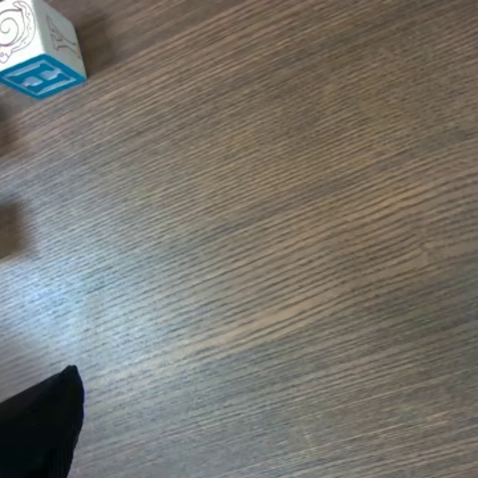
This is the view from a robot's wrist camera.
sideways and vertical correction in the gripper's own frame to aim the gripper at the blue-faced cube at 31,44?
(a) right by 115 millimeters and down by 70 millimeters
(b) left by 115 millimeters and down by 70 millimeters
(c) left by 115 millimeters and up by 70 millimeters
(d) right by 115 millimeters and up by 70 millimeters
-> (c)
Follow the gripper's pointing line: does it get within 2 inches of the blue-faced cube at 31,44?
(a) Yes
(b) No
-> (b)
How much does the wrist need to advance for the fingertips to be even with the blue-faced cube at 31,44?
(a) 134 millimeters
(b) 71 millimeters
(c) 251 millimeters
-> (a)
